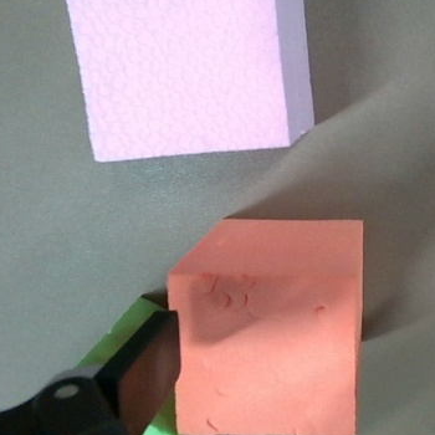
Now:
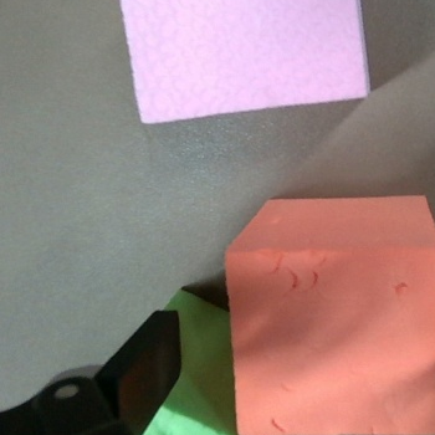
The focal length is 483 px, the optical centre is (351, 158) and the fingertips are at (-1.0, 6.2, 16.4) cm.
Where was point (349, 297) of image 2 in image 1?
[275, 317]
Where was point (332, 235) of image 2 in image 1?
[266, 260]
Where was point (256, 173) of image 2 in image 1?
[211, 194]
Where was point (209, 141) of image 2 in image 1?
[168, 164]
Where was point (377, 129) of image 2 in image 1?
[320, 159]
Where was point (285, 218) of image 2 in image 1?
[229, 240]
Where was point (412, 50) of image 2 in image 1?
[354, 89]
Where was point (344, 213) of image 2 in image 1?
[285, 236]
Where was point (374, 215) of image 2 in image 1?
[310, 240]
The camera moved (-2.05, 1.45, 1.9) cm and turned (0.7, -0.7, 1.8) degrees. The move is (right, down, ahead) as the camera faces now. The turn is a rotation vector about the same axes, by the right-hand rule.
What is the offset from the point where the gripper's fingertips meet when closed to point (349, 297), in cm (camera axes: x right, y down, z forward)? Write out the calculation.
In image 1: (275, 317)
Lens distortion: small
Corrected for the turn = (275, 317) rotated by (-0.7, 0.7, -1.8) degrees = (286, 326)
Disparity in x = 286 - 349 = -63 px
Pixels from centre = 286 - 351 = -65 px
Depth = (focal length * move right - pixels from centre * move ahead) / disparity = (483 * (-2.05) - (-65) * 1.9) / (-63) = (-990.15 - (-123.5)) / (-63) = -866.65 / (-63) = 13.8 cm
Right of the camera = (x - centre x) * depth / focal length = (349 - 351) * 13.8 / 483 = -0.1 cm
Down from the camera = (y - centre y) * depth / focal length = (297 - 158) * 13.8 / 483 = 4.0 cm
Offset = (right, down, depth) - fingertips = (-0.1, 4.0, 13.8) - (-1.0, 6.2, 16.4) = (0.9, -2.2, -2.6) cm
Would closing now pinch that exact spot? no
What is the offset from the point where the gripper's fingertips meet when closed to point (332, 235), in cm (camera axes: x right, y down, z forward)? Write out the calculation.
In image 1: (266, 260)
Lens distortion: small
Corrected for the turn = (266, 260) rotated by (-0.7, 0.7, -1.8) degrees = (275, 268)
Disparity in x = 275 - 332 = -57 px
Pixels from centre = 275 - 351 = -76 px
Depth = (focal length * move right - pixels from centre * move ahead) / disparity = (483 * (-2.05) - (-76) * 1.9) / (-57) = (-990.15 - (-144.4)) / (-57) = -845.75 / (-57) = 14.8 cm
Right of the camera = (x - centre x) * depth / focal length = (332 - 351) * 14.8 / 483 = -0.6 cm
Down from the camera = (y - centre y) * depth / focal length = (235 - 158) * 14.8 / 483 = 2.4 cm
Offset = (right, down, depth) - fingertips = (-0.6, 2.4, 14.8) - (-1.0, 6.2, 16.4) = (0.4, -3.8, -1.6) cm
Would closing now pinch that exact spot? no
